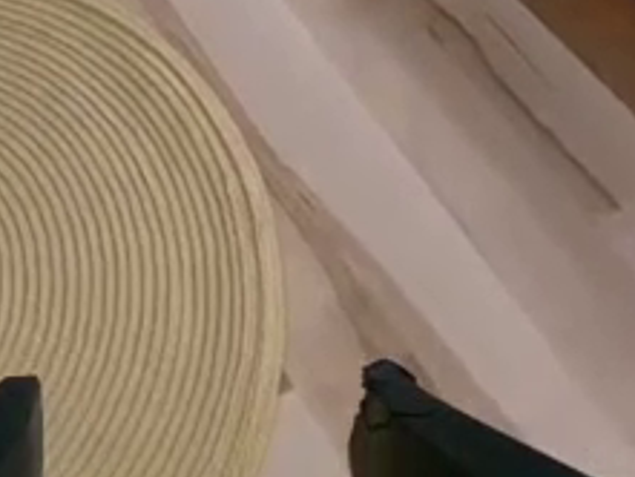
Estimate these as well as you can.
Given the spot at x=386, y=466 and the spot at x=328, y=179, return the one farther from the camera. Reply in plain English.

The spot at x=328, y=179 sits farther back.

whats closer to the camera the spot at x=79, y=7 or the spot at x=116, y=366
Reply in plain English.

The spot at x=116, y=366 is the nearer one.

What is the depth value of the spot at x=492, y=216? Reply in plain English.

Close to 383 mm.

